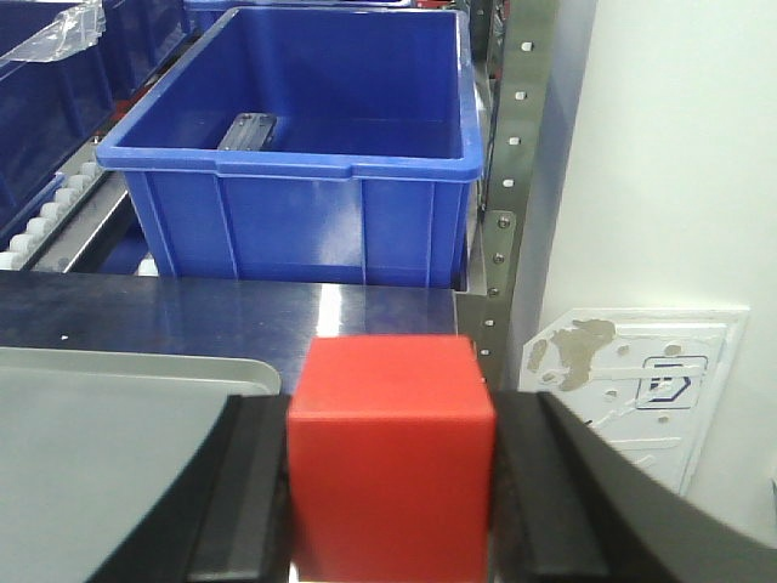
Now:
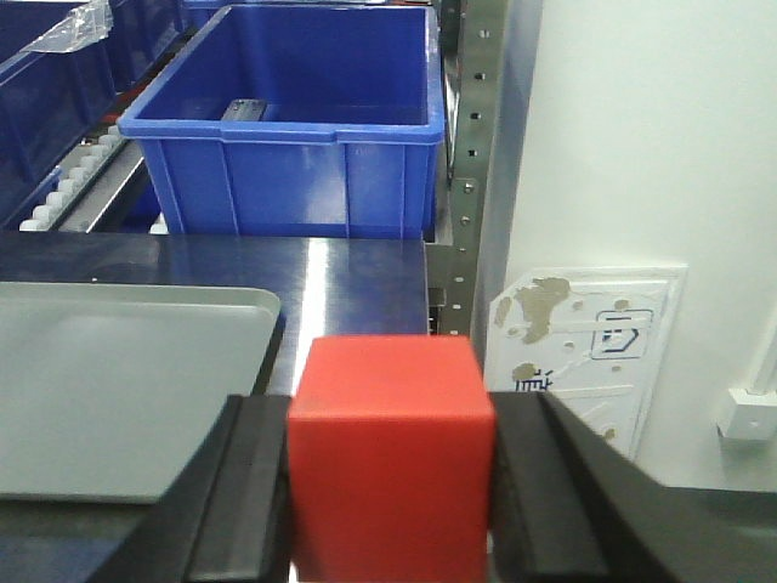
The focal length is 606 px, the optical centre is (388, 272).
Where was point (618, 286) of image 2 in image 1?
[670, 329]
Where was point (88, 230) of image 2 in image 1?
[65, 269]
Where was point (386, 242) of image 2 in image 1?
[409, 291]
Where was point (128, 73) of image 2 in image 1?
[127, 80]
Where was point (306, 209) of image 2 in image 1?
[316, 250]
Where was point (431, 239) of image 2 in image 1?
[461, 288]
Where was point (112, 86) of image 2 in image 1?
[109, 96]
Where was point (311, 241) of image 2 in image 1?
[321, 288]
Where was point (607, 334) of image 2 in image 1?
[655, 382]
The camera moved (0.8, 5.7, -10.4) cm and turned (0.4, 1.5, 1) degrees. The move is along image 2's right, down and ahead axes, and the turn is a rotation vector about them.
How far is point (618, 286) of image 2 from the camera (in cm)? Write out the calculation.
Match in image 1: (670, 329)
Lens distortion: small
With the camera's turn undone = (670, 329) rotated by (-0.4, -1.5, -1) degrees = (652, 328)
Parallax in y = 328 - 286 = 42 px
Pixels from centre = 328 - 272 = 56 px
Depth = (focal length * move down - pixels from centre * move ahead) / parallax = (606 * 5.7 - 56 * (-10.4)) / 42 = (3454.2 - (-582.4)) / 42 = 4036.6 / 42 = 96.1 cm
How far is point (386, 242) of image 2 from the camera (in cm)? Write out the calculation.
Match in image 1: (409, 291)
Lens distortion: small
With the camera's turn undone = (409, 291) rotated by (-0.4, -1.5, -1) degrees = (393, 295)
Parallax in y = 295 - 242 = 53 px
Pixels from centre = 295 - 272 = 23 px
Depth = (focal length * move down - pixels from centre * move ahead) / parallax = (606 * 5.7 - 23 * (-10.4)) / 53 = (3454.2 - (-239.2)) / 53 = 3693.4 / 53 = 69.7 cm
